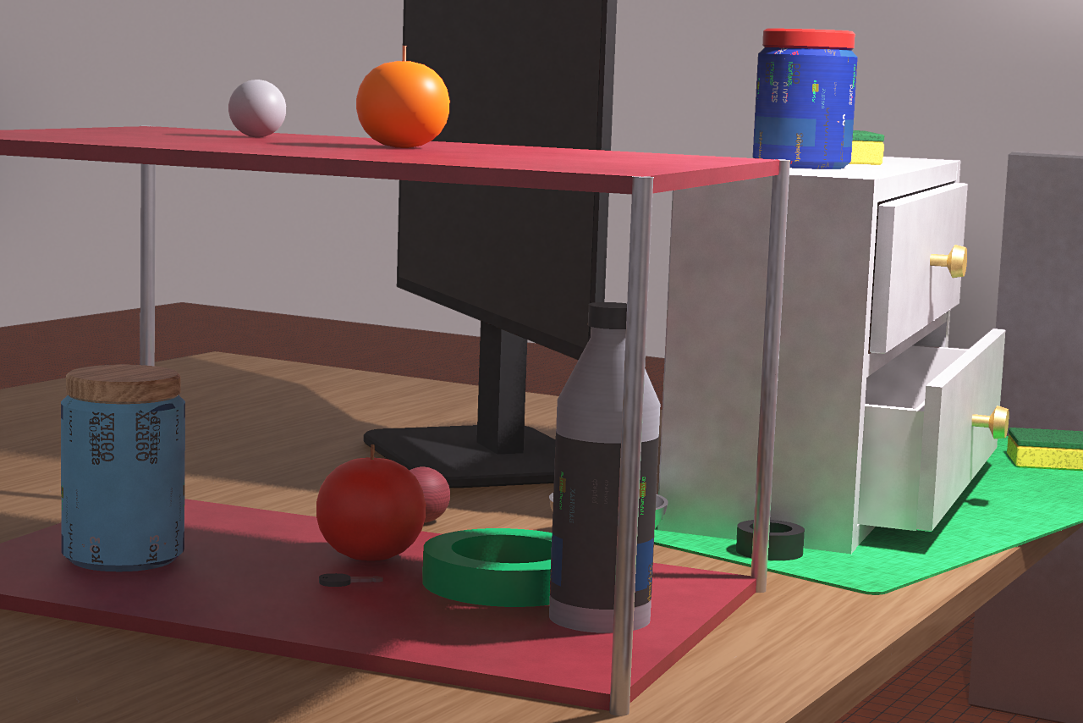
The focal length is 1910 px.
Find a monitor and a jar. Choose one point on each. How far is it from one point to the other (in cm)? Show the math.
Monitor: pixel (505, 232), depth ≈ 164.8 cm
Jar: pixel (123, 467), depth ≈ 126.3 cm
Difference in the image plane ≈ 30.6 cm
Depth difference = 164.8 - 126.3 = 38.5 cm
Total distance = √(difference in the image plane² + depth difference²) = √(30.6² + 38.5²) = 49.2 cm
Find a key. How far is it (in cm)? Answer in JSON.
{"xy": [344, 579], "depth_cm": 126.8}
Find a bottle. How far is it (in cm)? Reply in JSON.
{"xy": [599, 482], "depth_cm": 116.7}
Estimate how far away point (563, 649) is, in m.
1.144
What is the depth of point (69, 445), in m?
1.273
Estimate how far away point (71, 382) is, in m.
1.271
